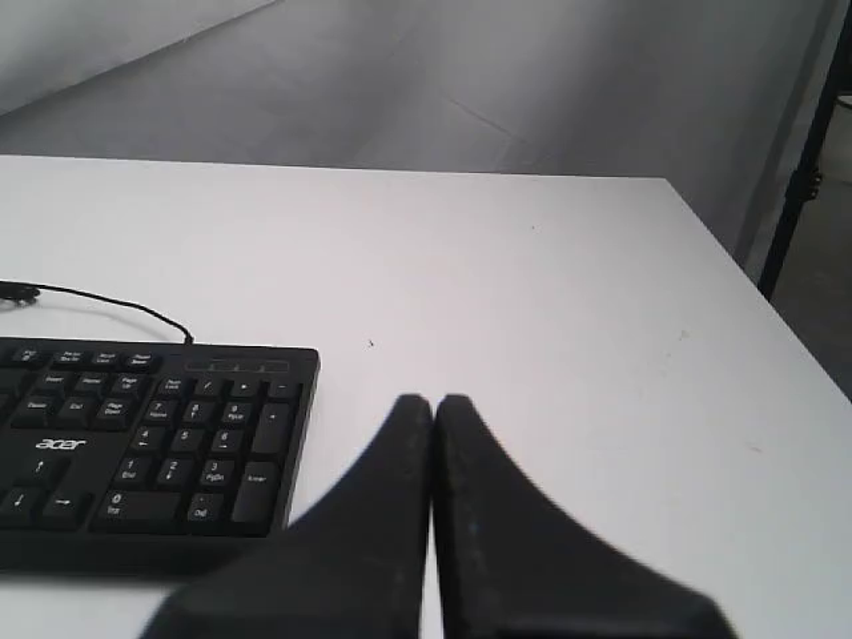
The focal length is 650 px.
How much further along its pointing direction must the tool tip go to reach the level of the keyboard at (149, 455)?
16.8 centimetres
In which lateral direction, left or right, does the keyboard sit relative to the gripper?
left
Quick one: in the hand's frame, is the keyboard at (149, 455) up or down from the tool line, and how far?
down: 10.9 centimetres
